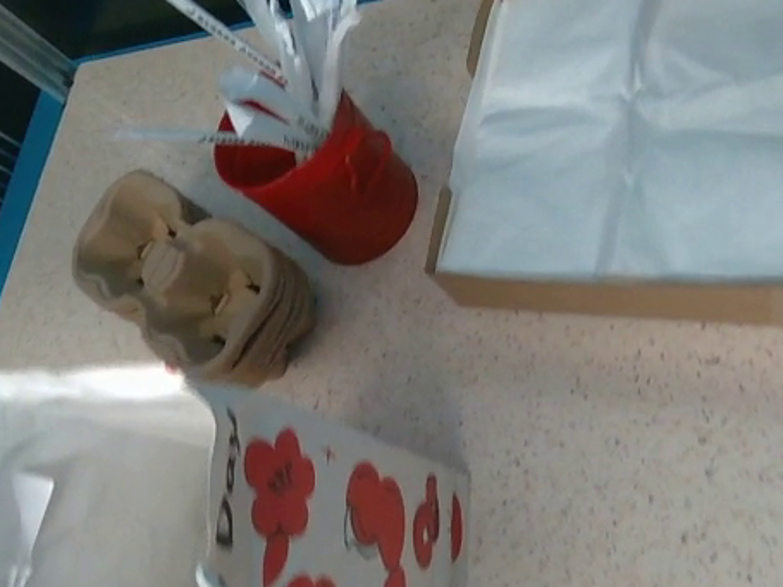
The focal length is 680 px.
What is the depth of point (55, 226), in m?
0.725
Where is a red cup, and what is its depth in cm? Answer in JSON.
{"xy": [348, 198], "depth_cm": 43.4}
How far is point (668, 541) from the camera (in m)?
0.354
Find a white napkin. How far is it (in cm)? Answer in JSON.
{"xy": [665, 126], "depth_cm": 36.4}
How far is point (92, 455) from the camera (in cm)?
30.3
